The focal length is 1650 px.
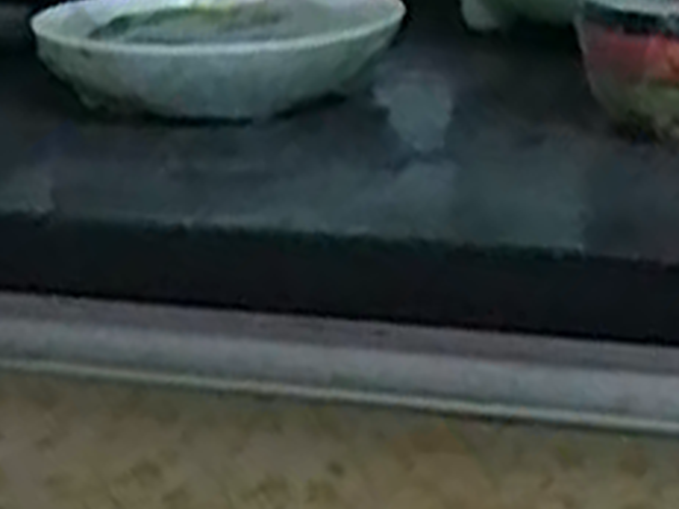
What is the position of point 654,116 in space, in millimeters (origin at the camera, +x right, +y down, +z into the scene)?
(138, -61, 718)

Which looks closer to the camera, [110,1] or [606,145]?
[606,145]

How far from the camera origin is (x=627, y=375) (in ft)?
2.05

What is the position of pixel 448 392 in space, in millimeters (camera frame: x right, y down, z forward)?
(44, 55, 661)

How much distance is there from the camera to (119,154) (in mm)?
776

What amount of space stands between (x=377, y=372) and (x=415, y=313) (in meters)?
0.04

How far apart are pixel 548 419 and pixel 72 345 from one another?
216 mm

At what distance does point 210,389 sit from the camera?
0.71 meters

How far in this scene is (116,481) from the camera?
0.73 meters

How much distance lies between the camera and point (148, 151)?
777mm

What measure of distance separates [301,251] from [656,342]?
0.14 m

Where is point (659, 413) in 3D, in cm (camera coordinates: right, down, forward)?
(12.3, 6.1, 62.5)

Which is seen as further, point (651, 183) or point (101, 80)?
point (101, 80)

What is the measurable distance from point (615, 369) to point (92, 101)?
327 millimetres

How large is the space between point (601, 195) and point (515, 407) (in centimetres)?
13.8

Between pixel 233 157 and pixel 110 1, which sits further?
pixel 110 1

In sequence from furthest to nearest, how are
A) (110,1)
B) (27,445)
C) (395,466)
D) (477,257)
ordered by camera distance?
(110,1) > (27,445) > (395,466) > (477,257)

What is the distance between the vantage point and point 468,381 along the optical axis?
25.69 inches

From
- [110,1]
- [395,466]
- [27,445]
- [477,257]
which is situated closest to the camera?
[477,257]

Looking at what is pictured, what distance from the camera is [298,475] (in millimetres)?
691

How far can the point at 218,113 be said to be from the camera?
2.528ft

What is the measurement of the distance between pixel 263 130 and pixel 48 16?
136 millimetres

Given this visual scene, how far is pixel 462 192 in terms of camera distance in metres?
0.81
